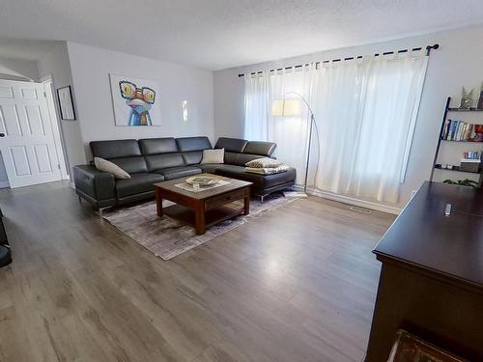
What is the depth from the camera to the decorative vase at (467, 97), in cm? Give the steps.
Opposite edges: (467, 89), (465, 109)
Actual size across the view ~ 23.0 cm
Apparent size = sqrt((467 - 465)**2 + (109 - 89)**2) = 20 px
Focal length ~ 240 px
Distance = focal length * actual size / apparent size = 240 * 23.0 / 20 = 276.0 cm
